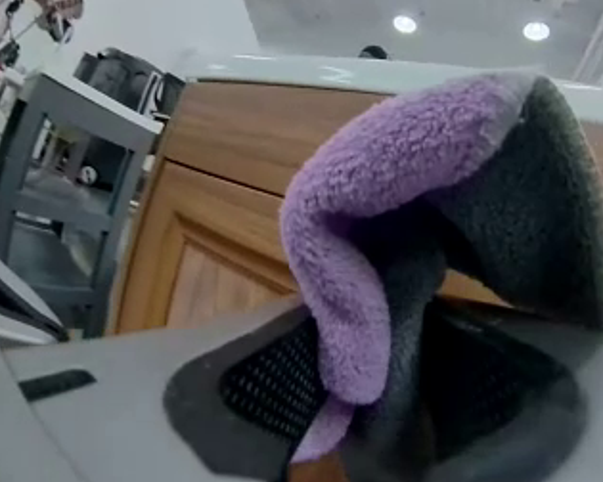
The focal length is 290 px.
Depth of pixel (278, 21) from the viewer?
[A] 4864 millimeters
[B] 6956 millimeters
A

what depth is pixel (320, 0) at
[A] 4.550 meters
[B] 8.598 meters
A

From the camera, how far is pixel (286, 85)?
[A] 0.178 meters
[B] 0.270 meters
A

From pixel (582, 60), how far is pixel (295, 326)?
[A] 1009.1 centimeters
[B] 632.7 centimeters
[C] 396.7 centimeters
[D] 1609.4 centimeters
B

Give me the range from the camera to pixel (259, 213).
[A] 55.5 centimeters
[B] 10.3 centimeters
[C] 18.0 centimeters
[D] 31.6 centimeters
C

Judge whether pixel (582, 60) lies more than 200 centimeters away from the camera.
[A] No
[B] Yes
B

